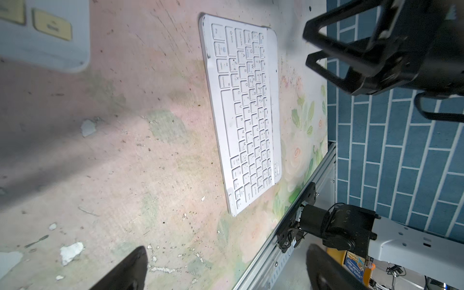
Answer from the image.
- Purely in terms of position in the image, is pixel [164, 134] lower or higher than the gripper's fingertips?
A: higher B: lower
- A
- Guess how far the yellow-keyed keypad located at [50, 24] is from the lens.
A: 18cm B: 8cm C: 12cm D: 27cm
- B
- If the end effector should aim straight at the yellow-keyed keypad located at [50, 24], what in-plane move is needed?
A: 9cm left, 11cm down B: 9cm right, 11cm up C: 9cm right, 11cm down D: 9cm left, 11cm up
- D
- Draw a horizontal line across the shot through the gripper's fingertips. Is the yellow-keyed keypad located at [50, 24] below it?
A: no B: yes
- A
